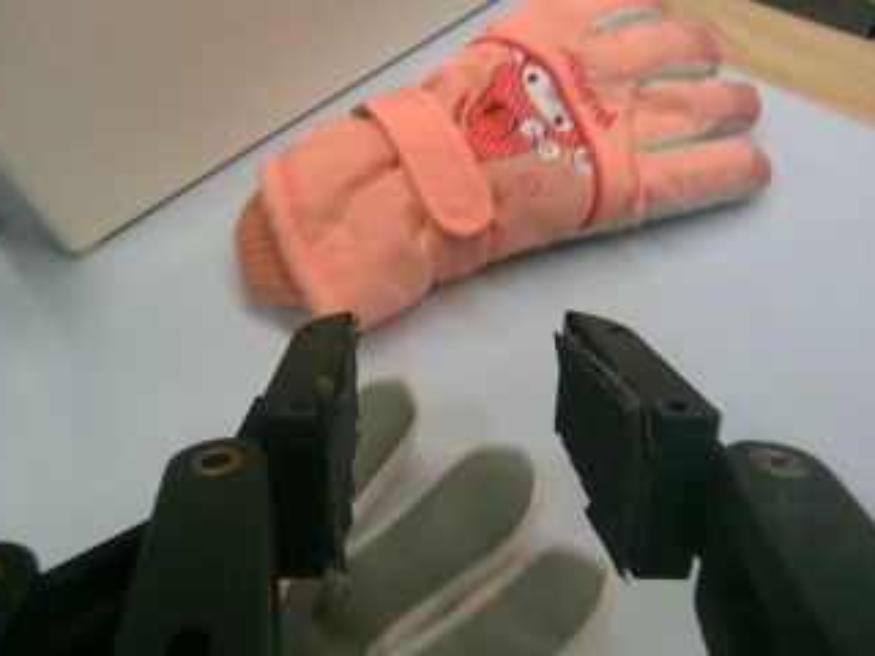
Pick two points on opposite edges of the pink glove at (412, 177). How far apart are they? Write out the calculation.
Physical size ≈ 19.8 cm
Edge pixels: (238, 237), (714, 74)
Size in the image = √((714 - 238)² + (237 - 74)²) = 503 px
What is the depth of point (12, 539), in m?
0.184
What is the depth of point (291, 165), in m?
0.204
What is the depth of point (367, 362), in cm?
20.9
